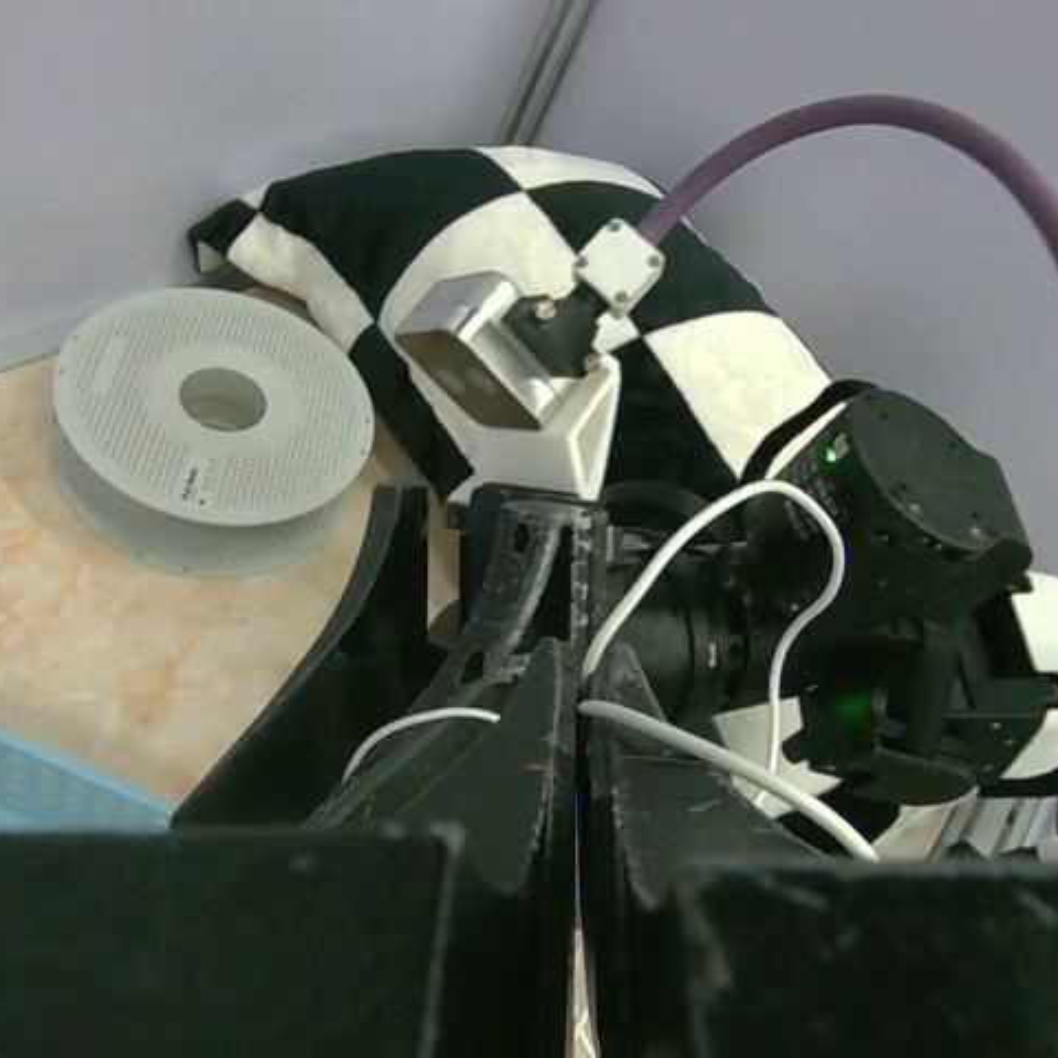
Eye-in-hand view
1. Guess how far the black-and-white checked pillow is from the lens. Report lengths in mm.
699mm
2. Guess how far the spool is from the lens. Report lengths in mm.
640mm
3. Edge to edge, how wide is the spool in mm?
193mm
